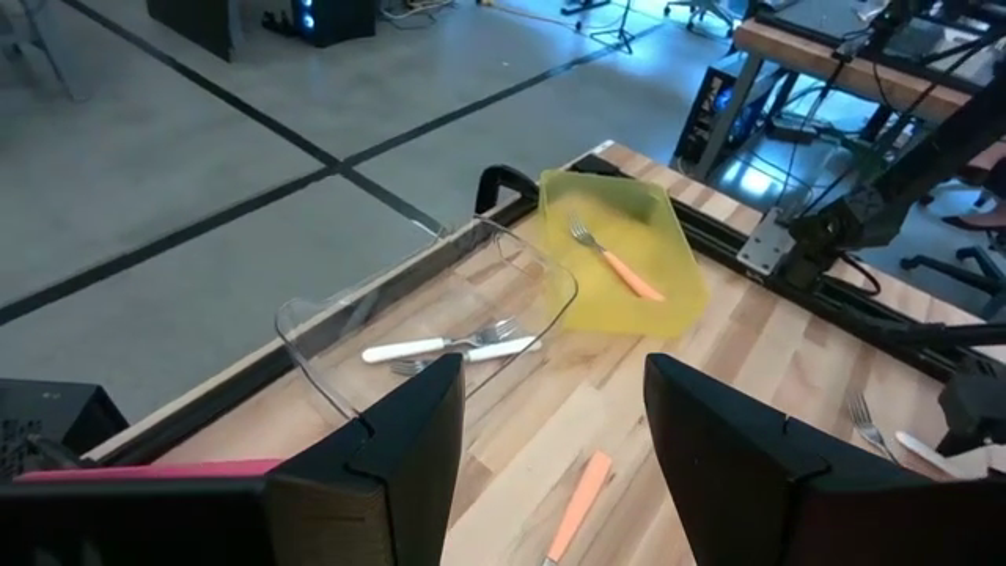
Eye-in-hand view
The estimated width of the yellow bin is 19 cm.
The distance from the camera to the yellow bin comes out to 79 cm.
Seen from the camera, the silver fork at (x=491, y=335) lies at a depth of 58 cm.
